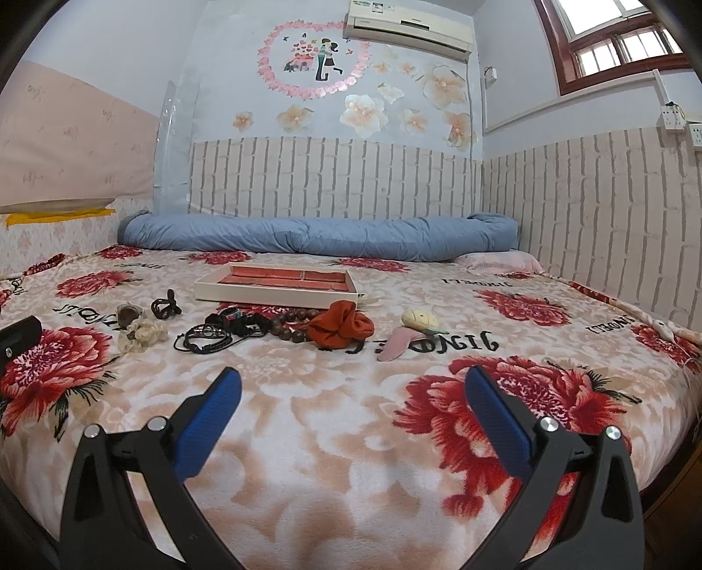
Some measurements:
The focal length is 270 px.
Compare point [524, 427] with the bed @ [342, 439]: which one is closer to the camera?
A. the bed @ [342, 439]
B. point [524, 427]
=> B
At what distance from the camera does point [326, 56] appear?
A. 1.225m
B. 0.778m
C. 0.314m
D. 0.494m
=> A
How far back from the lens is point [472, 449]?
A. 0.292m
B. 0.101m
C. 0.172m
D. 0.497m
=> C
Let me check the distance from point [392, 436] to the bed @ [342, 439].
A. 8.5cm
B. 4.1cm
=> B
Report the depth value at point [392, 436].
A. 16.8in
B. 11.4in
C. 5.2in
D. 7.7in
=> D
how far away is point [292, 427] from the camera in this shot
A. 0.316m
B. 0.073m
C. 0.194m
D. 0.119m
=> C
